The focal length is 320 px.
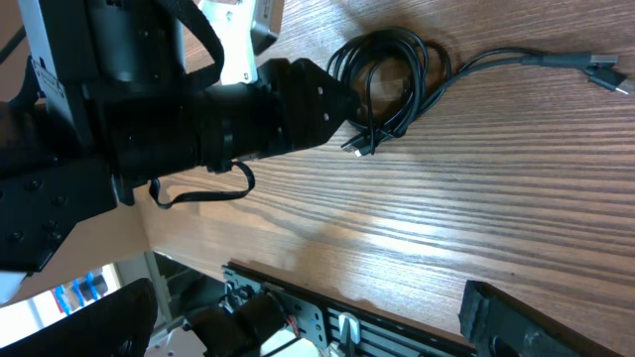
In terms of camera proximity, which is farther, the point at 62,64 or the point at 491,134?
the point at 491,134

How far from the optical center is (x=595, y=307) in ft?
0.80

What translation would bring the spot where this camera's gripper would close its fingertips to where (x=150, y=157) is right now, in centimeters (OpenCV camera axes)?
(-9.7, -4.7, 9.5)

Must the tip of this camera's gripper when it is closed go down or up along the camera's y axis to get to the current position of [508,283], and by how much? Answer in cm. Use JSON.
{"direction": "down", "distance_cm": 5.8}

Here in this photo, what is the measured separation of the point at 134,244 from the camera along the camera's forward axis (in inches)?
33.12

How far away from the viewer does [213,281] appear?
2.47 metres

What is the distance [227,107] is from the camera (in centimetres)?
21.6

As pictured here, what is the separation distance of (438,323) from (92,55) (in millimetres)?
372

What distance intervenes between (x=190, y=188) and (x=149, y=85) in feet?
1.57

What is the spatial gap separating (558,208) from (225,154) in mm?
250

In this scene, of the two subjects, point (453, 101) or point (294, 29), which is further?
point (294, 29)

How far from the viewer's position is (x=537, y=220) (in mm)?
253

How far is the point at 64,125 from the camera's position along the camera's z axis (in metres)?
0.17

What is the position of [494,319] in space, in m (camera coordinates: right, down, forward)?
(0.046, 0.036, 0.081)

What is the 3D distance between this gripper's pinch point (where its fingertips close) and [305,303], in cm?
36.9

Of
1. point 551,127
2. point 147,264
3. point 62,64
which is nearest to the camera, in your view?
point 62,64

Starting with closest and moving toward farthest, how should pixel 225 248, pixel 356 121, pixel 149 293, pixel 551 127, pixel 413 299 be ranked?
1. pixel 149 293
2. pixel 551 127
3. pixel 356 121
4. pixel 413 299
5. pixel 225 248

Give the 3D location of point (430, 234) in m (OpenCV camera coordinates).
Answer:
(0.114, 0.056, 0.317)

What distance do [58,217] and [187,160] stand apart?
73mm

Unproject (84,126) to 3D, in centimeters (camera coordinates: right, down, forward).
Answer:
(-11.6, -2.6, 16.2)

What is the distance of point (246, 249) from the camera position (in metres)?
0.55

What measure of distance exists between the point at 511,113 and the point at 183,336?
399mm

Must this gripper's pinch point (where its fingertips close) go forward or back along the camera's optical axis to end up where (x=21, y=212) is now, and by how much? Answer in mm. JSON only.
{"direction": "forward", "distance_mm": 53}

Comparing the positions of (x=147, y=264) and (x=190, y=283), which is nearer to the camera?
(x=147, y=264)

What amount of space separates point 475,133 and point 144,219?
2.725ft

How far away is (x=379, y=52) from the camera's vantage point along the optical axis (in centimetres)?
29.0

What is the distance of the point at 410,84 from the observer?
0.29 metres
